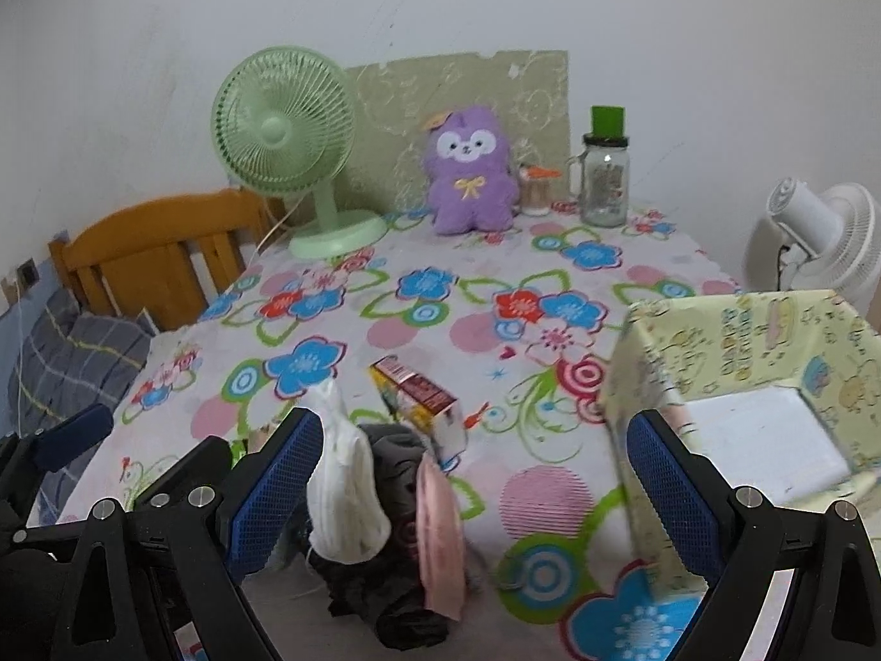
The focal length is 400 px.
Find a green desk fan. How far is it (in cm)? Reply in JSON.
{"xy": [283, 120], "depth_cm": 41.6}
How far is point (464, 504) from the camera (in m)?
0.223
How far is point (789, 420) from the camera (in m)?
0.223
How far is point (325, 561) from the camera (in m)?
0.161
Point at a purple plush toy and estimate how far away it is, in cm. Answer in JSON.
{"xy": [475, 192], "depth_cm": 56.5}
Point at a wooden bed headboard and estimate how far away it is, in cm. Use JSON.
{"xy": [137, 250], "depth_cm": 70.7}
